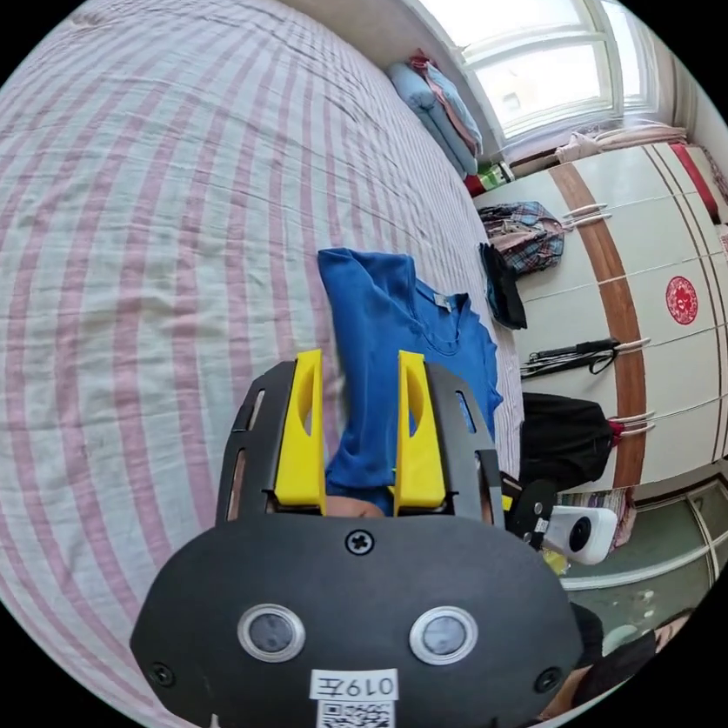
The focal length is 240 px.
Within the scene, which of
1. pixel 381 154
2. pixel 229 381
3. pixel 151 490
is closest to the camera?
pixel 151 490

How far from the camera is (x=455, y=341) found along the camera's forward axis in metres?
0.647

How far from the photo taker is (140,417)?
0.149 meters

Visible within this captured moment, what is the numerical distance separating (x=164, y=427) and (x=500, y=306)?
1367 millimetres

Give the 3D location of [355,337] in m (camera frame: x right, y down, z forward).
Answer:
(-0.011, -0.035, 0.324)

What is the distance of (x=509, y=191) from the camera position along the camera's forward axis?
7.474 ft

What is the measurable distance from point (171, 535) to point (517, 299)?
1.670 metres

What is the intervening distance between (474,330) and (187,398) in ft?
2.782

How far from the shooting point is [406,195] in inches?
23.65

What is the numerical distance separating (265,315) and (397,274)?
0.266 m

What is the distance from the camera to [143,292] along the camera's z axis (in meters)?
0.158

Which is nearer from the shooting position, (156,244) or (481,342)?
(156,244)

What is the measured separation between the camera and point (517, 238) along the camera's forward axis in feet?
6.676

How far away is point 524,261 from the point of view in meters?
2.108

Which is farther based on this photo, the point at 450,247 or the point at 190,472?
the point at 450,247

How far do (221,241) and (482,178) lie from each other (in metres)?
3.608

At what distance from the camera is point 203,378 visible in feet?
0.655

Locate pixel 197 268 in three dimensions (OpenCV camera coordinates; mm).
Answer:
(-168, -96, 202)

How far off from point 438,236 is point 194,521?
2.963 ft

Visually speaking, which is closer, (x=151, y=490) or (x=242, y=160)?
(x=151, y=490)

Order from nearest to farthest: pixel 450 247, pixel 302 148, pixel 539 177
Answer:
pixel 302 148
pixel 450 247
pixel 539 177

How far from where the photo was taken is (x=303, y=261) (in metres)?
0.311

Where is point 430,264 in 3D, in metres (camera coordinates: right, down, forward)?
(0.185, -0.267, 0.622)
